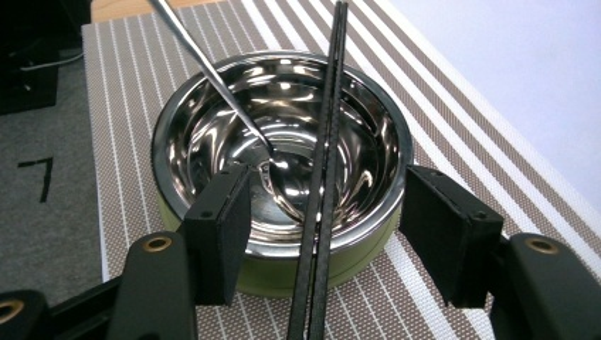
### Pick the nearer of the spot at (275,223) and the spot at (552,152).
The spot at (275,223)

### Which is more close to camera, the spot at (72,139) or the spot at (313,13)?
The spot at (313,13)

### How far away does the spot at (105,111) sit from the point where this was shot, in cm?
23.2 centimetres

